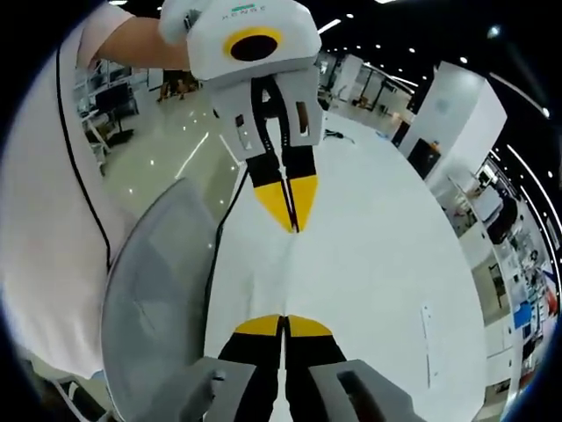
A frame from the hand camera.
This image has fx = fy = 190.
Q: Say how far the spot at column 320, row 229 is from the spot at column 140, row 156. (Unit: centimeters) A rough figure will do. Format: JSON
A: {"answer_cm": 292}
Q: Identify whichever of the spot at column 218, row 147 and the spot at column 320, row 229 lies farther from the camera. Format: JSON
A: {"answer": "spot at column 218, row 147"}
Q: Give an estimate of the distance between the spot at column 380, row 191 and the spot at column 218, row 147. (Unit: centimeters) A rough figure will do. Format: JSON
A: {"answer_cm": 251}
Q: What distance is the spot at column 180, row 303 from the camera at in centimeters? A rough figure will do. Format: JSON
A: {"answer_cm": 28}
Q: quick q: the spot at column 198, row 150 farther from cam than the spot at column 303, row 265? Format: JSON
A: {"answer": true}
Q: Estimate how far from the lens the spot at column 140, row 156 is. (Unit: centimeters) A rough figure will do. Format: JSON
A: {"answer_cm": 205}
Q: Camera distance of the spot at column 380, row 191 in centimeters? A rough figure will do. Format: JSON
A: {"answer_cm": 72}
Q: Distance from the spot at column 198, row 150 to the spot at column 303, row 265 in centimeters? A rough figure will do. Format: JSON
A: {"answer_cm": 263}
